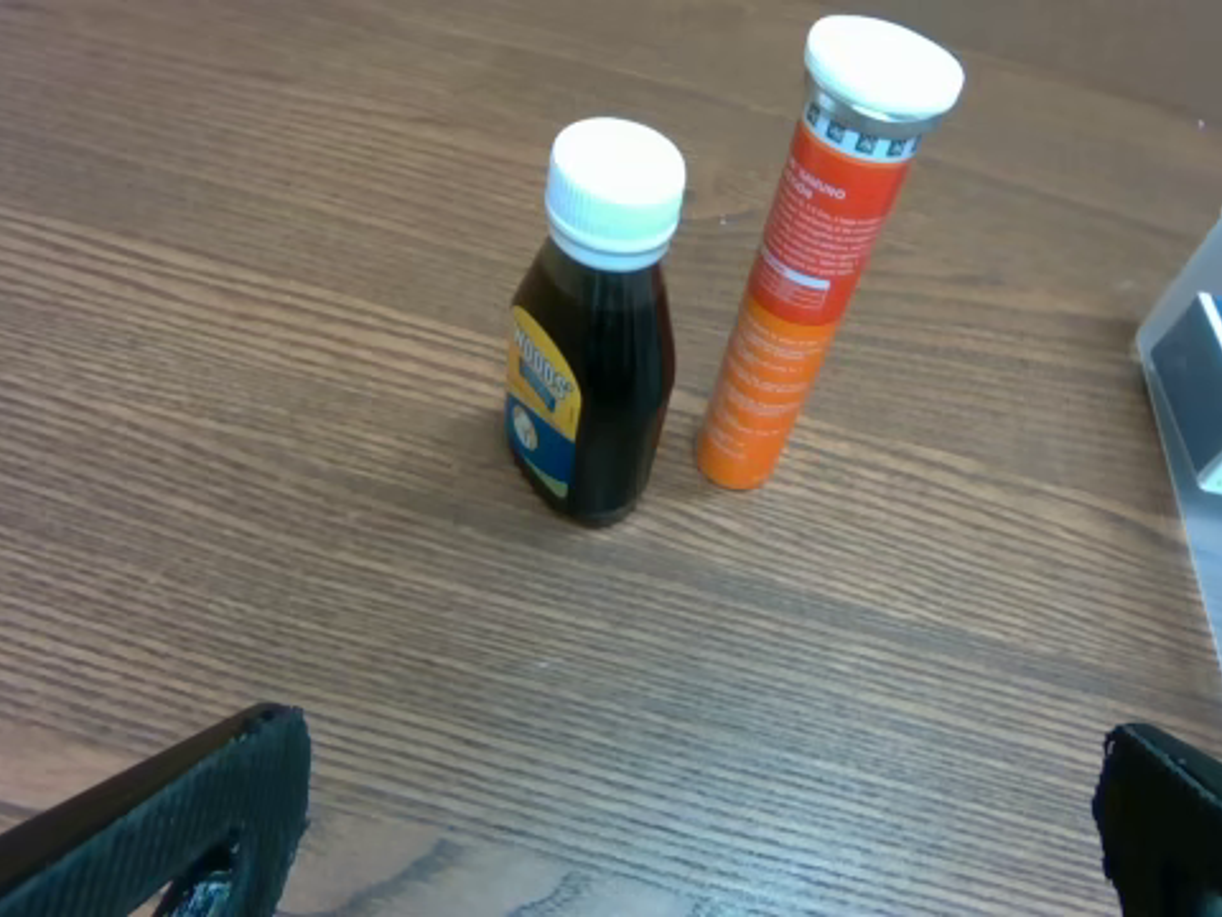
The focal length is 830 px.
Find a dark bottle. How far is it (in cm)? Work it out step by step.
Position in the image: (591, 342)
Opposite edges: (512, 316), (667, 324)
Apparent span = sqrt((667 - 512)^2 + (324 - 316)^2) = 155 px
Actual span: about 4.0 cm
Depth = focal length * actual span / apparent span = 830 * 4.0 / 155 = 21.4 cm
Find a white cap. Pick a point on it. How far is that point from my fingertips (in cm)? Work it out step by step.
Where the fingertips would meet: pixel (692, 753), depth: about 9.5 cm
White cap: pixel (614, 189), depth: about 17.2 cm
Ahead = object depth - fingertip depth = 17.2 - 9.5 = 7.7 cm
Right of the fingertips: about -1.7 cm
Down from the fingertips: about -9.0 cm
Total distance = sqrt(ahead^2 + right^2 + down^2) = sqrt(7.7^2 + (-1.7)^2 + (-9.0)^2) = 12.0 cm
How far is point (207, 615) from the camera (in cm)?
21.1
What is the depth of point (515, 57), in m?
0.415
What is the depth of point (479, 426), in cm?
26.6
